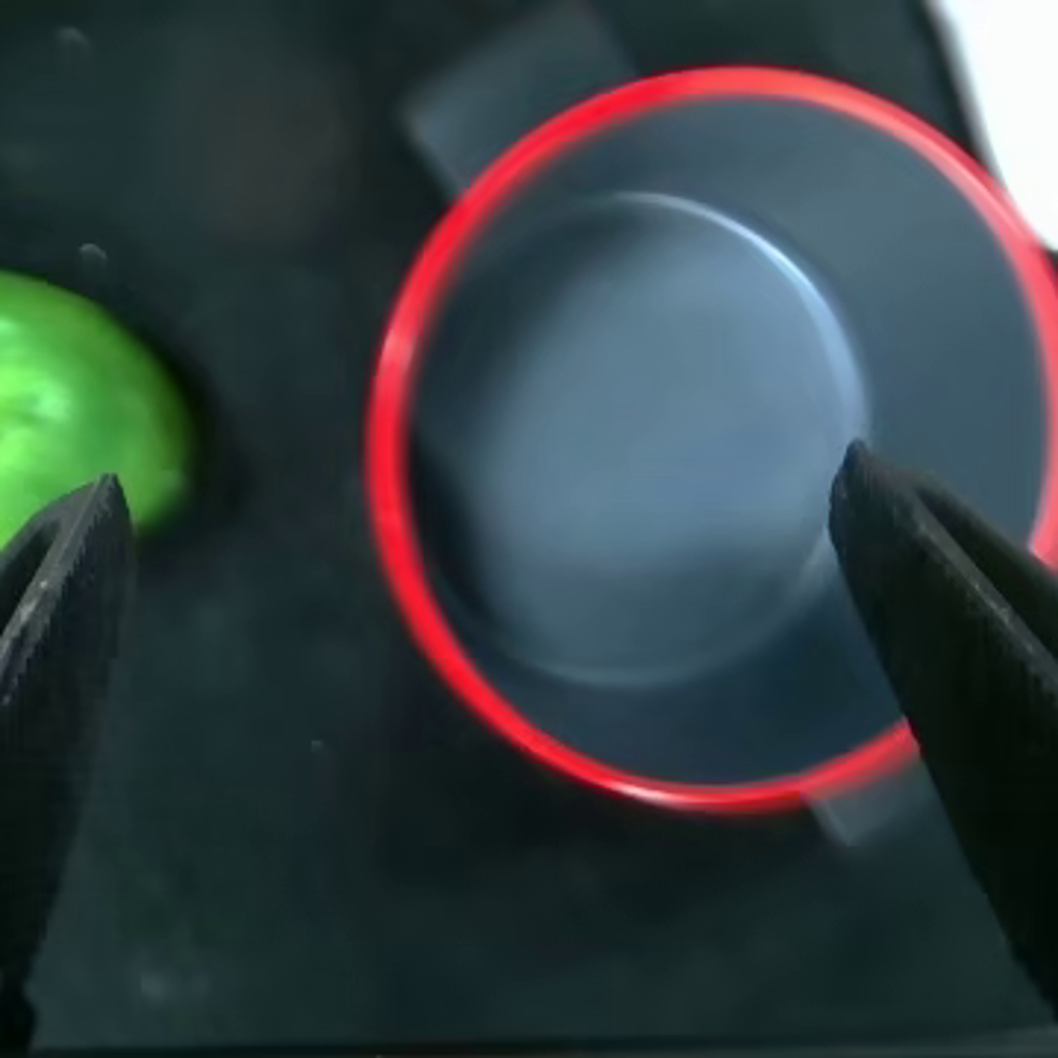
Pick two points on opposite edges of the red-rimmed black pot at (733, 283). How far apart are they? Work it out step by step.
Real span ≈ 14.8 cm
Opposite edges: (490, 725), (951, 141)
Apparent span = √((951 - 490)² + (725 - 141)²) = 744 px
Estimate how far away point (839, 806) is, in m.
0.206
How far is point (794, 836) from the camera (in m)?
0.268
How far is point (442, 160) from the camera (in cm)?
18.3
